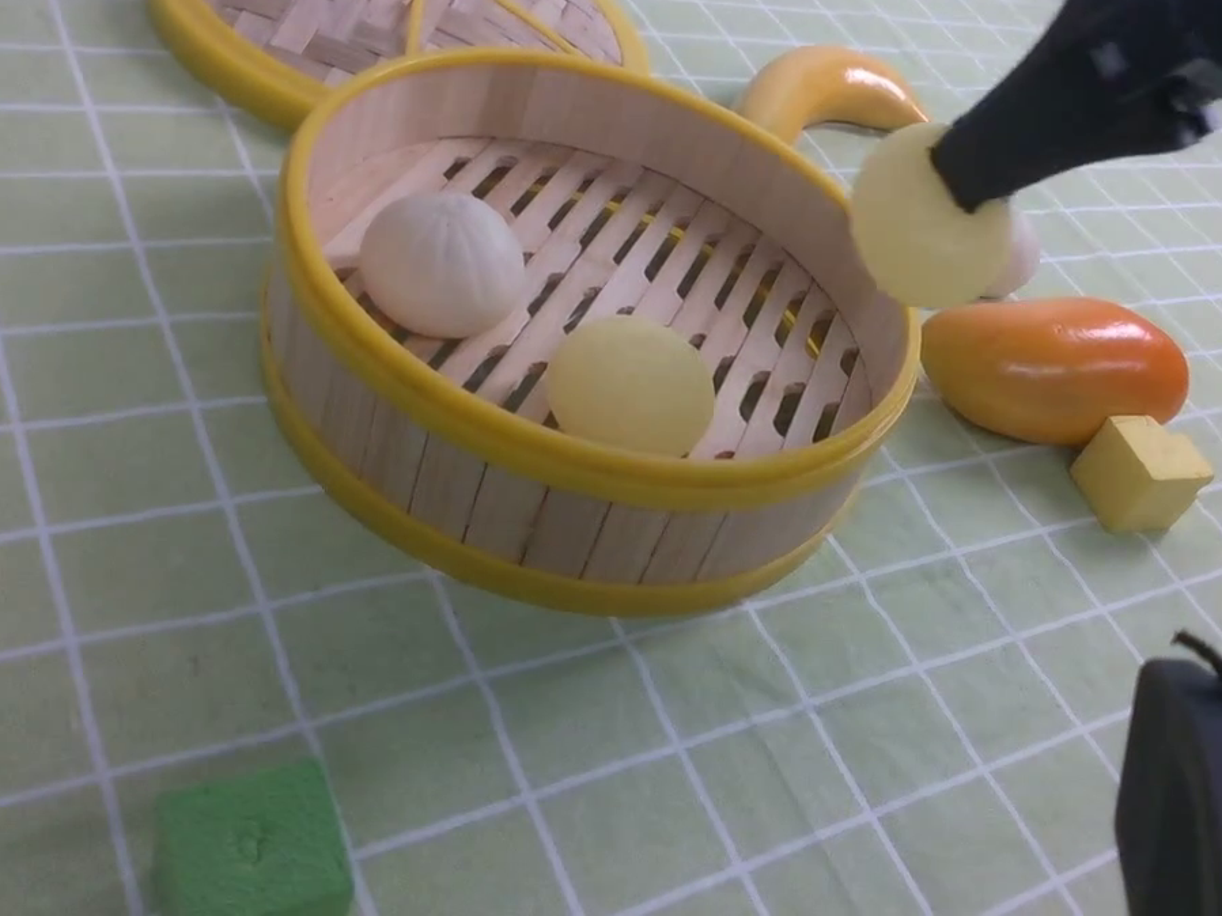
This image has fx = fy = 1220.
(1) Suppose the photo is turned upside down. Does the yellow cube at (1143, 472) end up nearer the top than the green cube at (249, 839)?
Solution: no
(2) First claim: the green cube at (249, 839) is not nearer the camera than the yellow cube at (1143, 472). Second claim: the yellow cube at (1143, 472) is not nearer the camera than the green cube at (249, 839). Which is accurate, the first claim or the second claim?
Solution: the second claim
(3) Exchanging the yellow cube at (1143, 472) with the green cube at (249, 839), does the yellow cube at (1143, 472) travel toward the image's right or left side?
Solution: left
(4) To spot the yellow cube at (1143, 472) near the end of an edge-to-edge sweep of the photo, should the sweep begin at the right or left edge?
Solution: left
